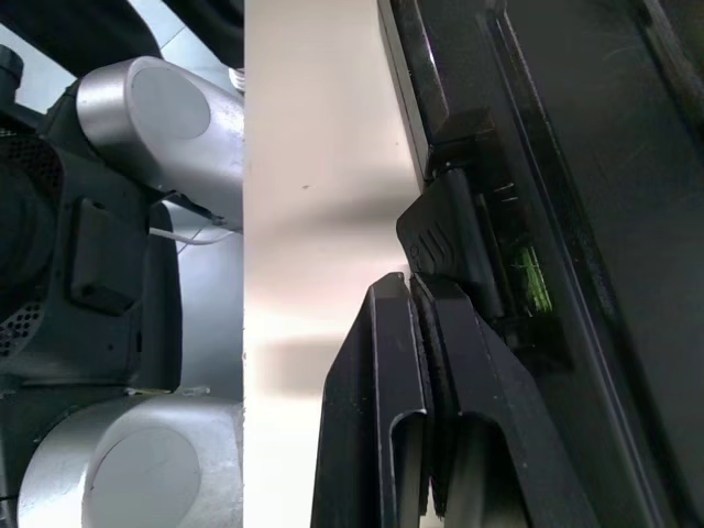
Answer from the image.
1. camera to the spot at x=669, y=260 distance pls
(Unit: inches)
I'd say 3.1 inches.
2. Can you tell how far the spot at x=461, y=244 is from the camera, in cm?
Close to 9.1 centimetres.
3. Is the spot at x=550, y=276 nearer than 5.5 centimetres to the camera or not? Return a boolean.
false
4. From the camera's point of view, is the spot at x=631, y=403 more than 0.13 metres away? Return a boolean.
false
